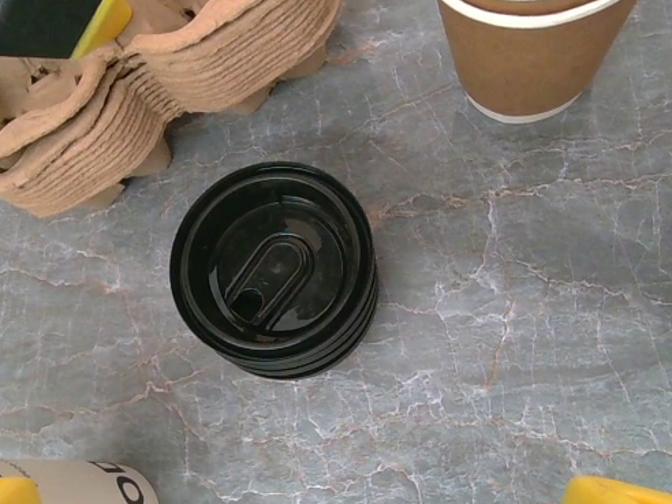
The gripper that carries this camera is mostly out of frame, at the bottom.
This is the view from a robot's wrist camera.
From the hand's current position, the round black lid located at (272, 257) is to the left.
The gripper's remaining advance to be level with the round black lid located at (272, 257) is 6 in.
